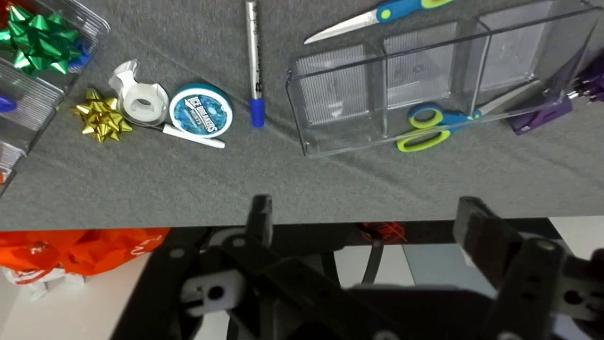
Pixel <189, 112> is 0.6 inches above the table.
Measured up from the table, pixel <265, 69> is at 0.0 inches.
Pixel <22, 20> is 1.2 inches above the table.
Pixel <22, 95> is 1.4 inches above the table.
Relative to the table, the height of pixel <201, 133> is 0.6 inches.
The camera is 14.9 inches above the table.
